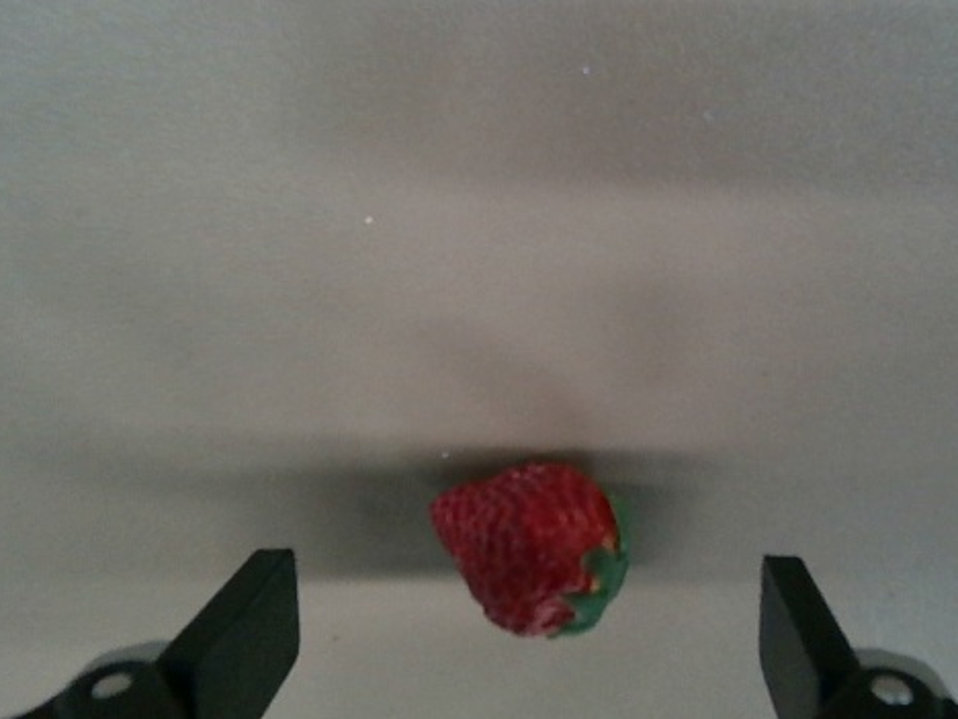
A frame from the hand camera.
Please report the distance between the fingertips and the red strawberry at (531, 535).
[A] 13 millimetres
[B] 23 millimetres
[B] 23 millimetres
